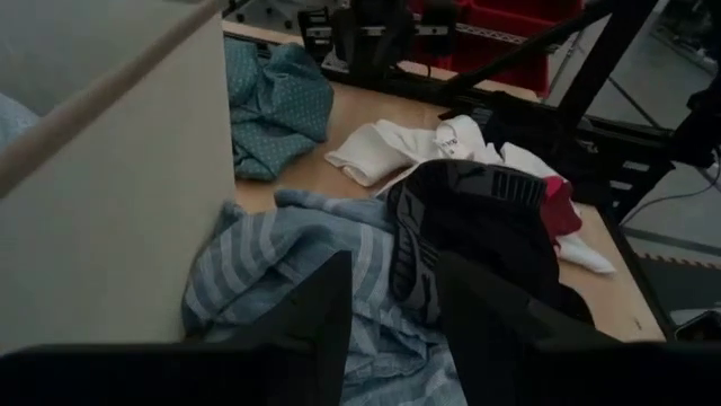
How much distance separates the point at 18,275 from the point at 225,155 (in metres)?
0.196

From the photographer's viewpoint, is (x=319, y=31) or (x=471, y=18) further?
(x=471, y=18)

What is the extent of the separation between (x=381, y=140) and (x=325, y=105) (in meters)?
0.096

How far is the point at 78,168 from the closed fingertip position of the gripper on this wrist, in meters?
0.112

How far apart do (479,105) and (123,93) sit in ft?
1.958

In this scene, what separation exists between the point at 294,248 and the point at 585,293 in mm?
313

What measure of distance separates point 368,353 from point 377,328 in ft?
0.047

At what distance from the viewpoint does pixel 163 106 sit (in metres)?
0.177

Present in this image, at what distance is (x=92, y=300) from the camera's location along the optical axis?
14.3 cm

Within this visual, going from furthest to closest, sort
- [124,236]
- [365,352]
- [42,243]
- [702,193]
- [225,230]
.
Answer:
[702,193] > [225,230] > [365,352] > [124,236] > [42,243]

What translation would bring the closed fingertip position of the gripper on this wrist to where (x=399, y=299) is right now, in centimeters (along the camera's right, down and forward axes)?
(1.0, 3.4, 9.9)

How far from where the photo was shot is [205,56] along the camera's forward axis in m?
0.223

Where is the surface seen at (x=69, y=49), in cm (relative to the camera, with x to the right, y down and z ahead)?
(-19.7, -10.5, 24.1)

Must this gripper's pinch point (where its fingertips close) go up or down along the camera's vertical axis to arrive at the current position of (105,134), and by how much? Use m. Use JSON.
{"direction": "up", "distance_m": 0.046}

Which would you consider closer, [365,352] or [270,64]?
[365,352]

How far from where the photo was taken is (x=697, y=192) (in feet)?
7.628

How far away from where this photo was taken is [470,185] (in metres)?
0.317

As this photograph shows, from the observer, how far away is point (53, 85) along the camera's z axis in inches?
10.15

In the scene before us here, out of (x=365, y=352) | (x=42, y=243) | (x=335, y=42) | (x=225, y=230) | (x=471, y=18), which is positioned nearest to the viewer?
(x=42, y=243)

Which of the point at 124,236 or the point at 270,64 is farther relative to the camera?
the point at 270,64

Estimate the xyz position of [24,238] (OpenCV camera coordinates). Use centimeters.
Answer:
(-9.8, 0.9, 10.4)

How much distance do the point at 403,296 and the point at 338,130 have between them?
356mm

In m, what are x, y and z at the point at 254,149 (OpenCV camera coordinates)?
(-0.119, -0.062, 0.396)

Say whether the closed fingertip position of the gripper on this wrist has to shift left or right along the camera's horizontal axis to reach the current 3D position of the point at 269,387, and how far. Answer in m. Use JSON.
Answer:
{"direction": "left", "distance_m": 0.020}

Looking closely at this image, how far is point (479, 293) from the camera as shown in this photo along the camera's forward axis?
78mm

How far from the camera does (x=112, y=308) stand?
15.7cm

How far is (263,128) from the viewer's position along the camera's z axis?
43.7cm
